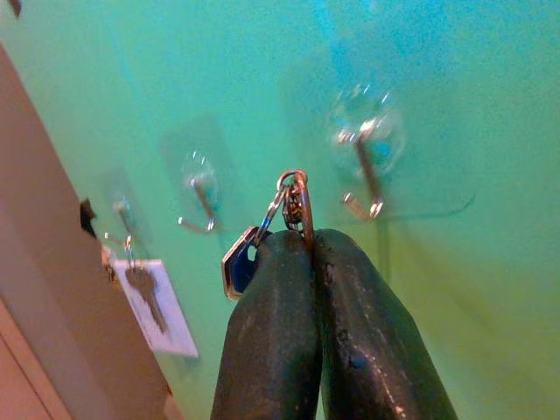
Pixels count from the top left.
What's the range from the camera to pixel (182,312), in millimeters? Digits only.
250
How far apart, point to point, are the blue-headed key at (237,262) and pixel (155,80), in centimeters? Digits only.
11.9
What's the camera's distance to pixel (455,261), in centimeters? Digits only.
11.1
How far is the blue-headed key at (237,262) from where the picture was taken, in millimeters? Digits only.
96
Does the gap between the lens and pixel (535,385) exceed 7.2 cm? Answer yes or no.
yes
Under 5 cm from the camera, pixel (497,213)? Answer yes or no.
no
